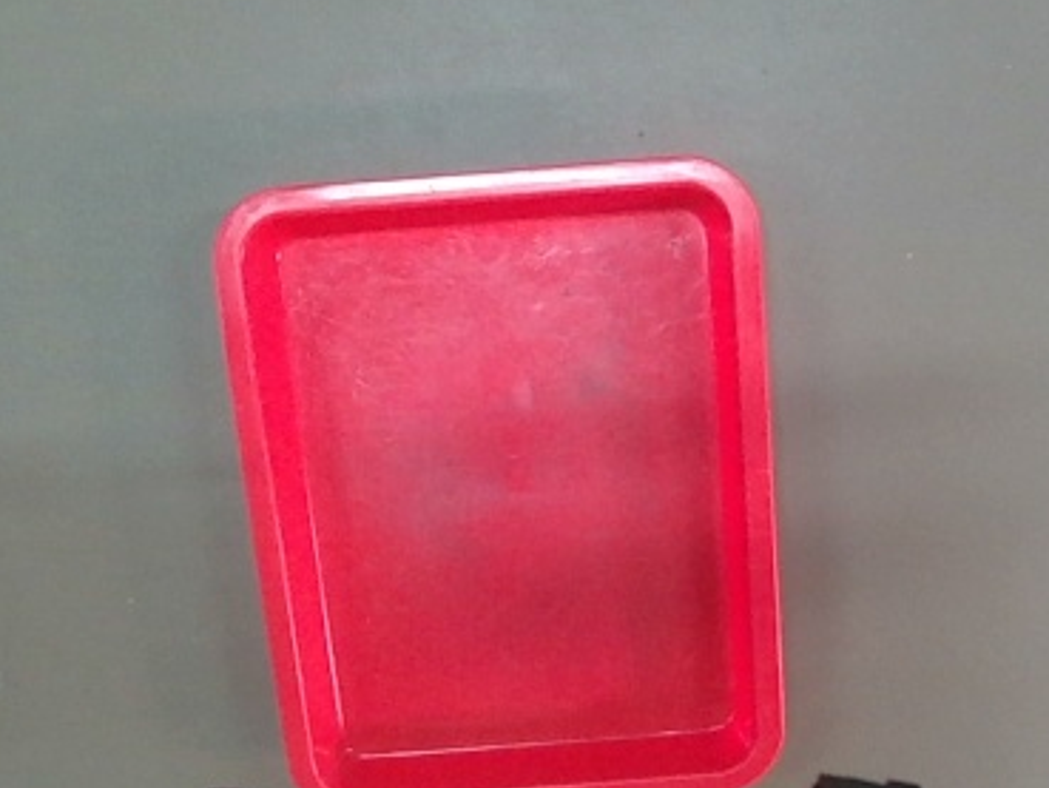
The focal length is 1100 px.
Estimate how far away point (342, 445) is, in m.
0.577
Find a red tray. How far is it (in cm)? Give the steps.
Position in the image: (501, 385)
Edge pixels: (252, 509), (771, 471)
Apparent size = √((771 - 252)² + (509 - 471)²) = 520 px
True size ≈ 26.3 cm
Distance = focal length × true size / apparent size = 1100 × 26.3 / 520 = 55.6 cm
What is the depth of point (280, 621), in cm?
56.7
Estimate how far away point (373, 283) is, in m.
0.560
